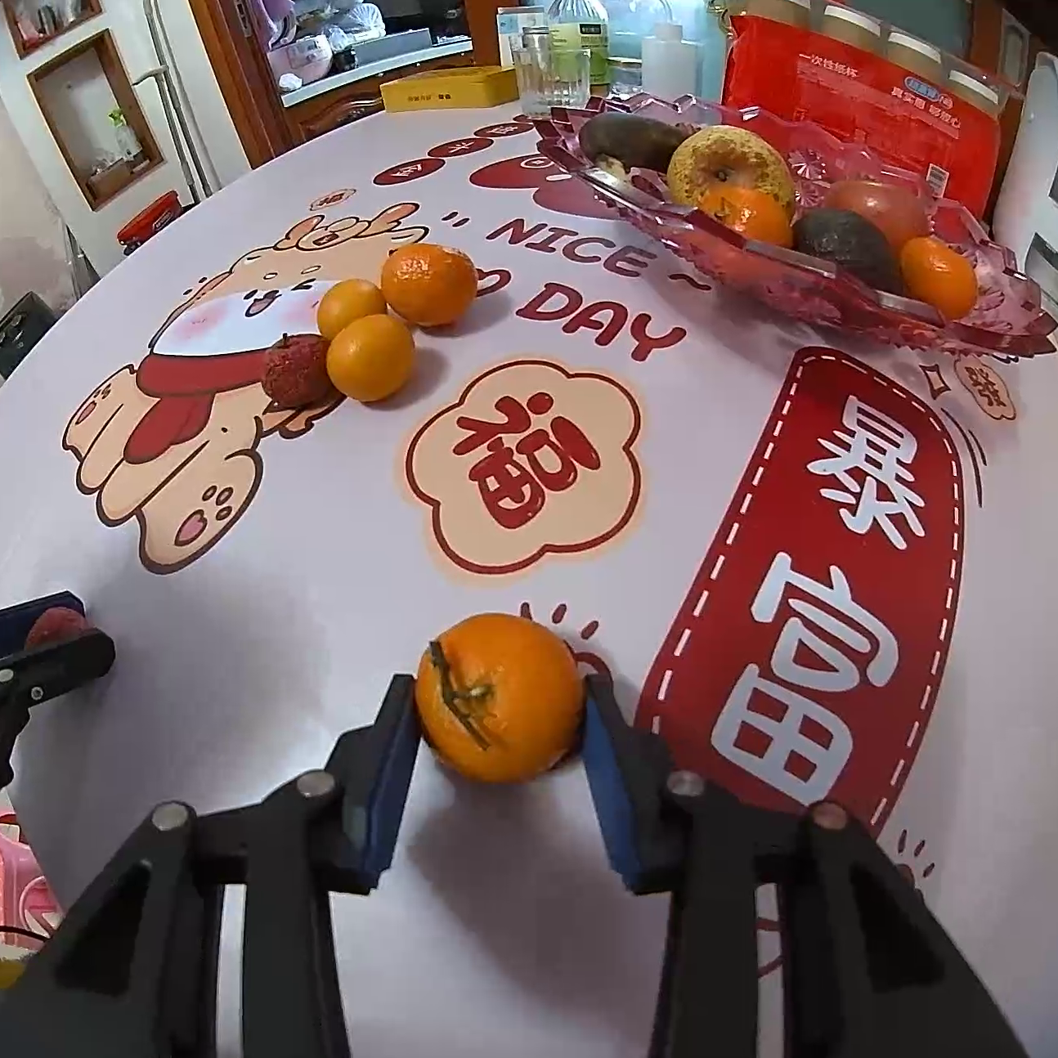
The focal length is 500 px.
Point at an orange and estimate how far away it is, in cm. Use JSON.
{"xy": [507, 712], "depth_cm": 9.8}
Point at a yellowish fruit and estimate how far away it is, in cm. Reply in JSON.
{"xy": [371, 355], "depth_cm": 16.5}
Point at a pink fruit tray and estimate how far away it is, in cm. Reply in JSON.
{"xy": [807, 288], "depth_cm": 12.1}
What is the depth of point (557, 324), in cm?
19.6
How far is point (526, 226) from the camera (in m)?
0.24
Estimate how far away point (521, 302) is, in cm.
20.6
